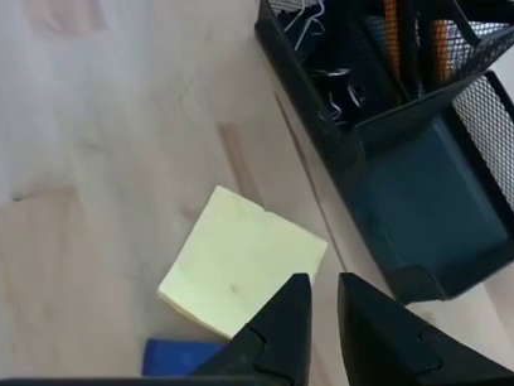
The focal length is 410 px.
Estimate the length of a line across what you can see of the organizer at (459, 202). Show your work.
Real span ≈ 11.3 cm
Opposite edges: (326, 166), (493, 74)
Apparent span = √((493 - 326)² + (166 - 74)²) = 191 px
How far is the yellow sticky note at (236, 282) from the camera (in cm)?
23.7
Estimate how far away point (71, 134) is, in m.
0.238
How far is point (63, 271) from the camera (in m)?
0.221
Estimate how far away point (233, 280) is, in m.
0.235
